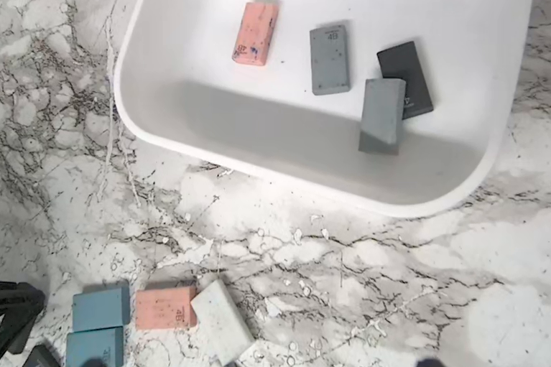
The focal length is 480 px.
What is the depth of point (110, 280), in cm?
37.2
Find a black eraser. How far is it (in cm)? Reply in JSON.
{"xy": [398, 61], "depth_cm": 32.0}
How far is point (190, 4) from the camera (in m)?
0.390
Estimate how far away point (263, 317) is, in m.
0.319
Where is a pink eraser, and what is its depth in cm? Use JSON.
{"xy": [259, 16], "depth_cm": 37.3}
